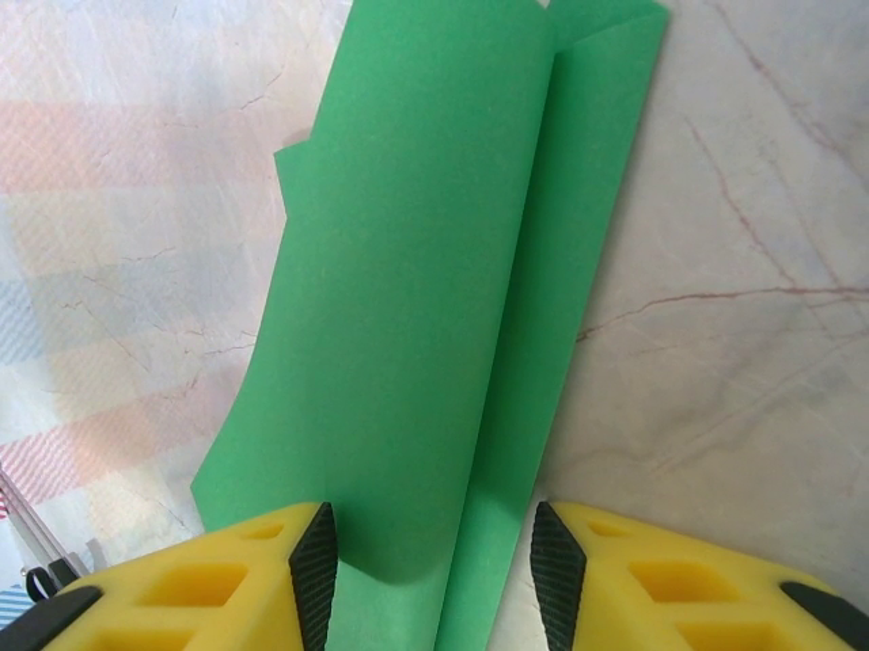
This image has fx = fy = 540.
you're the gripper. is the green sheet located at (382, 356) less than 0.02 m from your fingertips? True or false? False
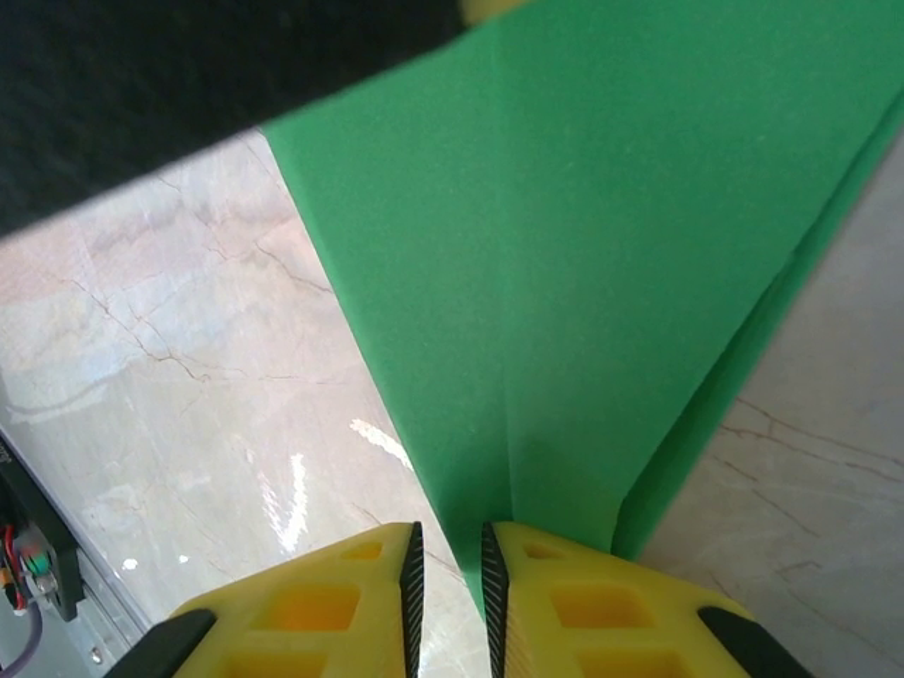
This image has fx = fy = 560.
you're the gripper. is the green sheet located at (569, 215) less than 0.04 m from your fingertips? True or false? False
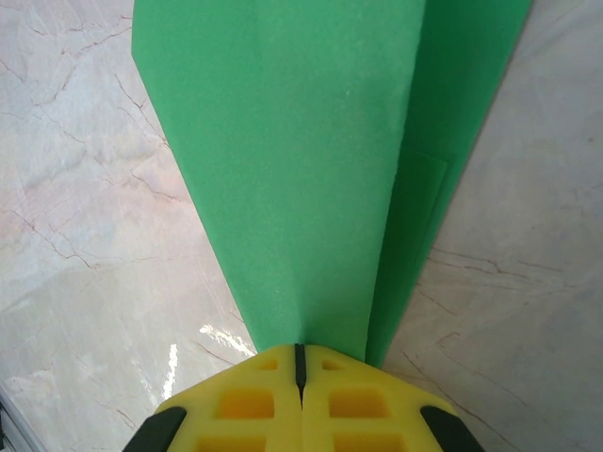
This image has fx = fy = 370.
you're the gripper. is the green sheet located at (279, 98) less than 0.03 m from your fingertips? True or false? False
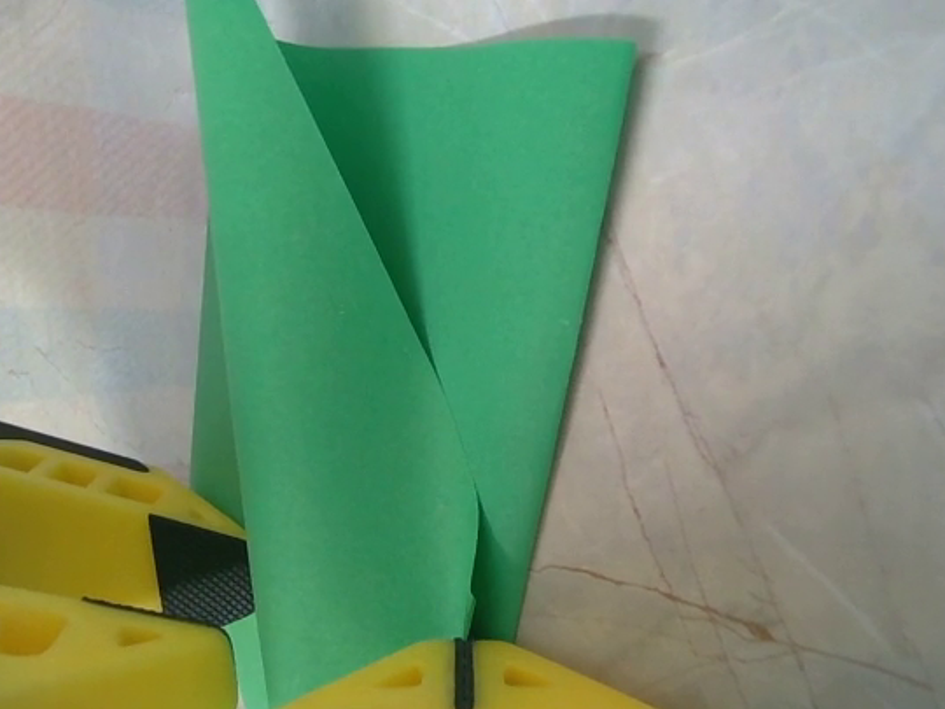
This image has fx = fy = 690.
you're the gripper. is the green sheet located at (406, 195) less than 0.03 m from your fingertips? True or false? False
